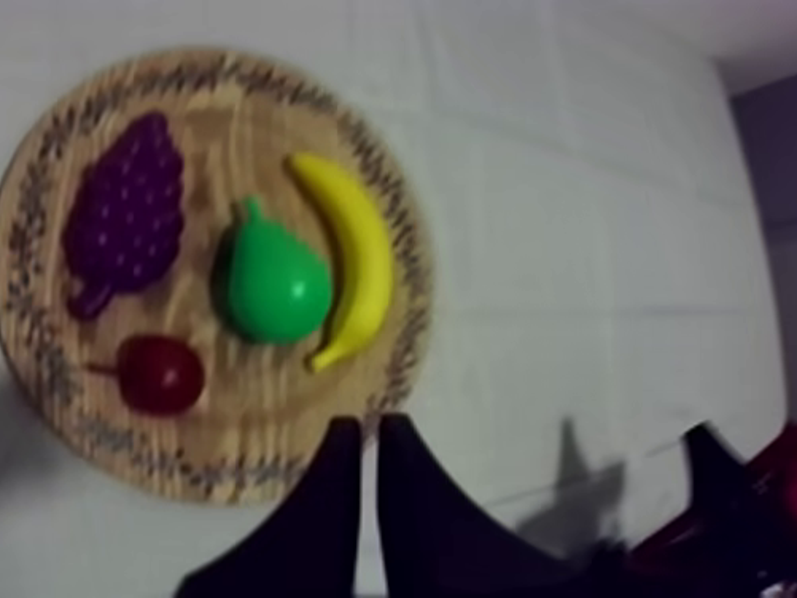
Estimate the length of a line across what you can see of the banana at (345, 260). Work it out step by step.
Actual size ≈ 13.6 cm
Opposite edges: (335, 165), (355, 351)
Size in the image = √((355 - 335)² + (351 - 165)²) = 187 px
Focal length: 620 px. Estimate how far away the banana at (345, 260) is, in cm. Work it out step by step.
Depth = focal length × actual size / size in the image = 620 × 13.6 / 187 = 45.1 cm
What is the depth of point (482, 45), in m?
0.614
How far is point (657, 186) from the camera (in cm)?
76.4
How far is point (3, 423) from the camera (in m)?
0.328
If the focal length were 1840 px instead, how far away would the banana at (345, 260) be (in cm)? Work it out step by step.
Depth = focal length × actual size / size in the image = 1840 × 13.6 / 187 = 133.8 cm
